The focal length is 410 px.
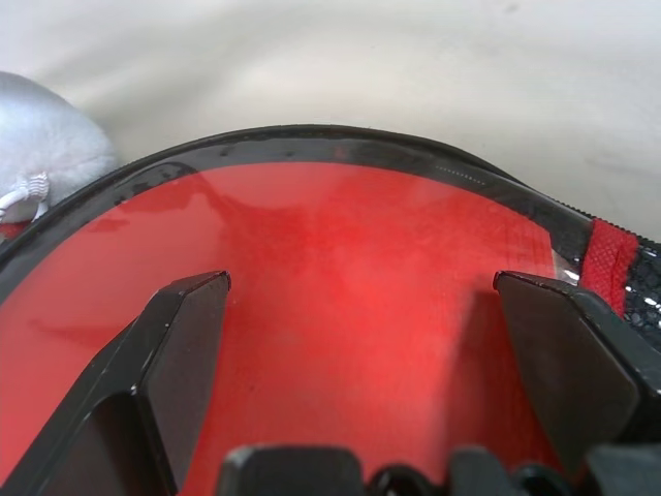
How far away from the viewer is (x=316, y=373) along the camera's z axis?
0.10 metres

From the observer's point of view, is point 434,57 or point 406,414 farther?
point 434,57

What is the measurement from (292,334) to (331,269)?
22mm

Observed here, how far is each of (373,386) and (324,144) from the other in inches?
3.14

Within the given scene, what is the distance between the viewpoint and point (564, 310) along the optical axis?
0.244 ft

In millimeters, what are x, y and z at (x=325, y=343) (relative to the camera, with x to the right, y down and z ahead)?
(-1, 23, 103)

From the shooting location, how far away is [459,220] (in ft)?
0.39

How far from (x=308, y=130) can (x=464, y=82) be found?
0.268ft

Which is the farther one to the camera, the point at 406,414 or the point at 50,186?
the point at 50,186

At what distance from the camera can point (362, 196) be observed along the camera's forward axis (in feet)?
0.41

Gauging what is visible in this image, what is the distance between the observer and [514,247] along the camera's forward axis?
110 mm

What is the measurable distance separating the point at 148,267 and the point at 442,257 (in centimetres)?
8.9

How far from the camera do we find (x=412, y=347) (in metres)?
0.10

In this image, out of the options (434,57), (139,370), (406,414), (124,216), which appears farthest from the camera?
(434,57)

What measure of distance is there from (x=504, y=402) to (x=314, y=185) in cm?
8.0

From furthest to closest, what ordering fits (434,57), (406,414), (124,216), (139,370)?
(434,57)
(124,216)
(406,414)
(139,370)

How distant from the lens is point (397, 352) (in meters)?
0.10

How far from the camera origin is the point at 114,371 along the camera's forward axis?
60 mm

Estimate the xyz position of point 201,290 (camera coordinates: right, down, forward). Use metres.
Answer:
(-0.027, 0.008, 0.085)

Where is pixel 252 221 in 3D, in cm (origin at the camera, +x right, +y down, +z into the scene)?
(-2.4, -1.0, 12.6)

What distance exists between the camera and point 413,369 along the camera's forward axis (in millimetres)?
97

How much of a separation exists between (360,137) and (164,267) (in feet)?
0.25

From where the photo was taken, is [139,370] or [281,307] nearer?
[139,370]
